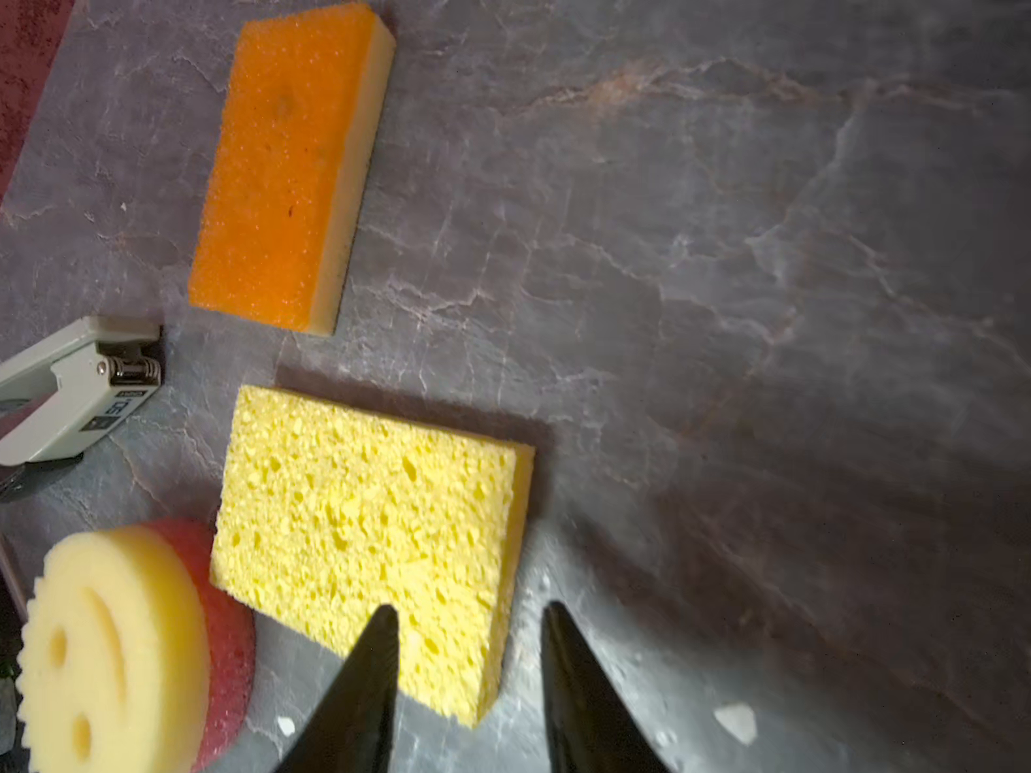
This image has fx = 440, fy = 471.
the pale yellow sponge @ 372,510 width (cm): 7.6
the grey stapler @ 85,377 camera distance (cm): 20.9
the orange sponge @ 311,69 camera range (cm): 16.8
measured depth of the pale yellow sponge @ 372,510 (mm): 145
